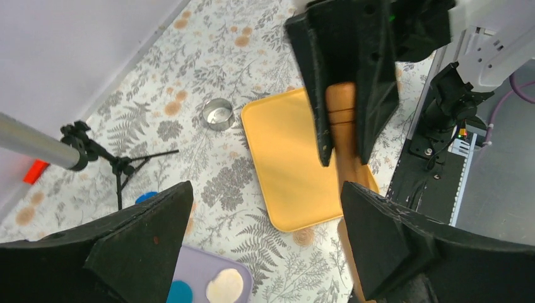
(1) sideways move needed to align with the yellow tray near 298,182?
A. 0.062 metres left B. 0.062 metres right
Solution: B.
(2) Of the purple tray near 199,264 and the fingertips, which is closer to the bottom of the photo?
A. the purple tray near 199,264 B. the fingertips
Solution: A.
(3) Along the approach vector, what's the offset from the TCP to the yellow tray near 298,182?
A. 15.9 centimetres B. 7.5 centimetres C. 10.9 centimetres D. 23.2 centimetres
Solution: D.
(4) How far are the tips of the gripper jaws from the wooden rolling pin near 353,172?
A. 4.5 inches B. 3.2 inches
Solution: A.
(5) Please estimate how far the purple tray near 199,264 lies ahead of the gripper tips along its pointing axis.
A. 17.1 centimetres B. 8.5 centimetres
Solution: B.
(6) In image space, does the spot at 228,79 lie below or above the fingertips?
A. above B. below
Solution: A.
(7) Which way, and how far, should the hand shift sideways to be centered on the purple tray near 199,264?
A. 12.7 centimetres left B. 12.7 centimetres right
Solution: A.
